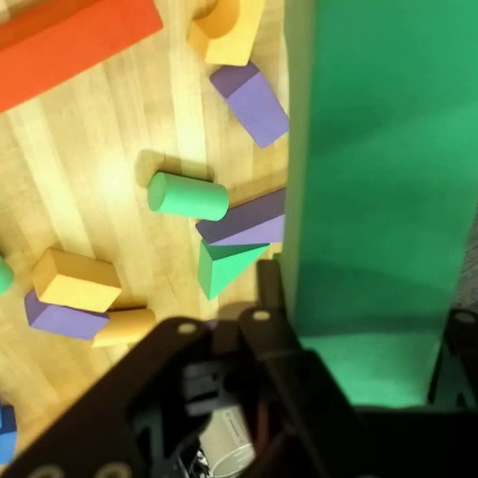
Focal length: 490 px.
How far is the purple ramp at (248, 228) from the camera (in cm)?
57.6
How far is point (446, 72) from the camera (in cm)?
9.6
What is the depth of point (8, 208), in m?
0.43
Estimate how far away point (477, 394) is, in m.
0.09
